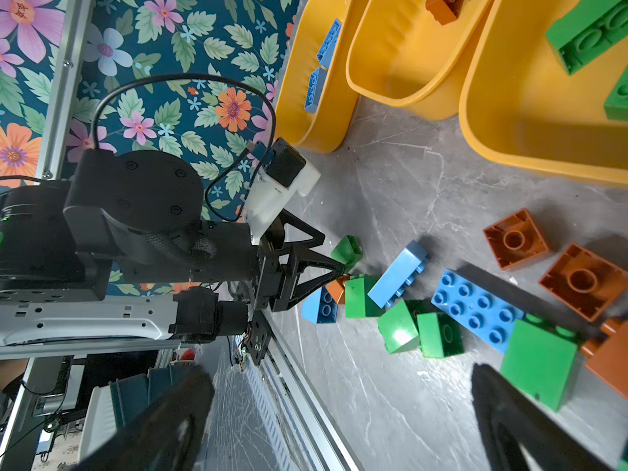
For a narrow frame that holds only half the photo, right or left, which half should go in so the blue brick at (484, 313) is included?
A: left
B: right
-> B
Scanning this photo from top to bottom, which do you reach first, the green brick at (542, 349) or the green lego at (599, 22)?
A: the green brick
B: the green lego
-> B
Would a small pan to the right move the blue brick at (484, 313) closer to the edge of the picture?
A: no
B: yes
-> A
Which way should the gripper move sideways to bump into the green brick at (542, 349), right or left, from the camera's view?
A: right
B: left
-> A
